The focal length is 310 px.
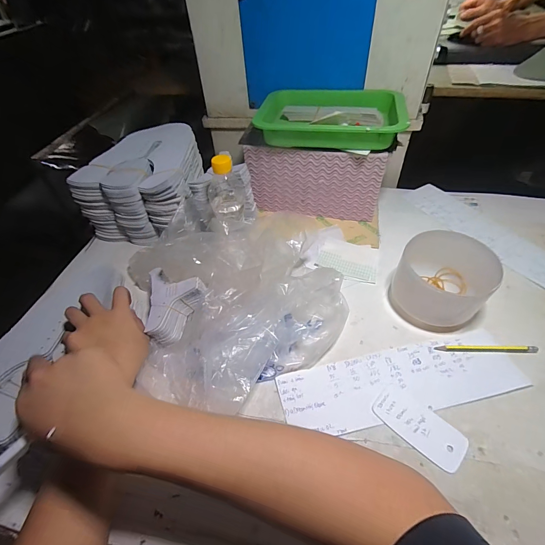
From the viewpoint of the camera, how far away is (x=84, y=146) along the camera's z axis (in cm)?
160.8

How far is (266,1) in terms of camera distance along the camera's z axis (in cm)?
58.8

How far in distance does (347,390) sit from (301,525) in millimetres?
215

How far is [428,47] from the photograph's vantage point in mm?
584

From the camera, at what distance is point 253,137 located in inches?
23.79

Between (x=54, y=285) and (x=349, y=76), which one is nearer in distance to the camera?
(x=54, y=285)

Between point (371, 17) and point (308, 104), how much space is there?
169 mm

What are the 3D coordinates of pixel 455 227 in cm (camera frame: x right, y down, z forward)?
(36.3, -8.9, 64.1)

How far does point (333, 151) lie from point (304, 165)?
0.199 feet

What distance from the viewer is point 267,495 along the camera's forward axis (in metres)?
0.215

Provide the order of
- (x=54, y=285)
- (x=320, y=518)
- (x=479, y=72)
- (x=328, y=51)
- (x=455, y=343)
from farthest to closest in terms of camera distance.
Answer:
(x=479, y=72) > (x=328, y=51) > (x=54, y=285) > (x=455, y=343) > (x=320, y=518)

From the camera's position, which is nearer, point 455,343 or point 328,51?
point 455,343

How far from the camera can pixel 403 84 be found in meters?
0.628

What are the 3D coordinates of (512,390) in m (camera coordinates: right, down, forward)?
(0.305, 0.151, 0.409)

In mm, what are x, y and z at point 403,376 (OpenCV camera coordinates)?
(175, 140, 423)

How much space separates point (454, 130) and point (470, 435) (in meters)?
1.226

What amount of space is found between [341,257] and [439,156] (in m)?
1.021

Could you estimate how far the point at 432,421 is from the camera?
0.385 metres

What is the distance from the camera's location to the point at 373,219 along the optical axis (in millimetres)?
664

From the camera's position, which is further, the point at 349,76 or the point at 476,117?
the point at 476,117

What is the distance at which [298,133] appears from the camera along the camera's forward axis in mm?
547

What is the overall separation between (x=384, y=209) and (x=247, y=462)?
1.961ft

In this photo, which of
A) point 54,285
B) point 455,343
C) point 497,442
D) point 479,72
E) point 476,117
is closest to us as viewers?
point 497,442
